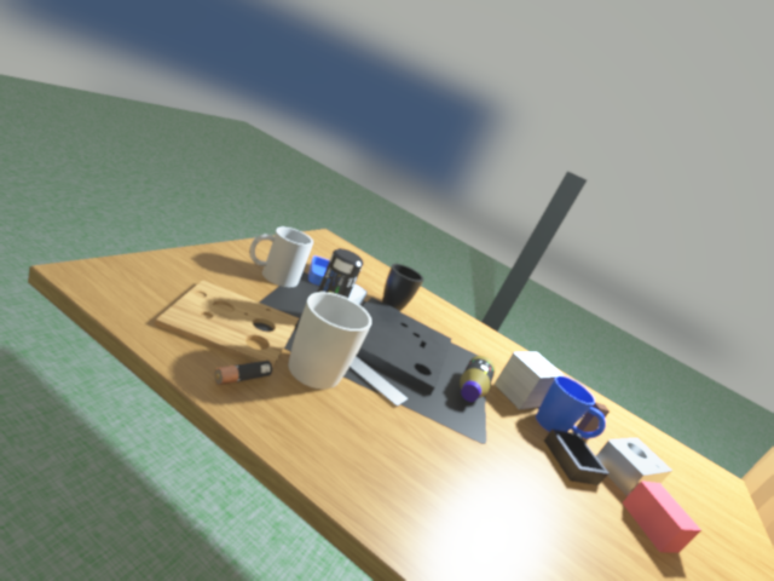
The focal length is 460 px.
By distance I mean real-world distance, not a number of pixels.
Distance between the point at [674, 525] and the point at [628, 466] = 11 cm
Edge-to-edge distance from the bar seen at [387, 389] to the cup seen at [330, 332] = 2 cm
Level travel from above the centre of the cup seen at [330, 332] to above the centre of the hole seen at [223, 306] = 17 cm
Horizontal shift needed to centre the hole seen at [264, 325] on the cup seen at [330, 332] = 11 cm
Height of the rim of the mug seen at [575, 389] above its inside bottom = 8 cm
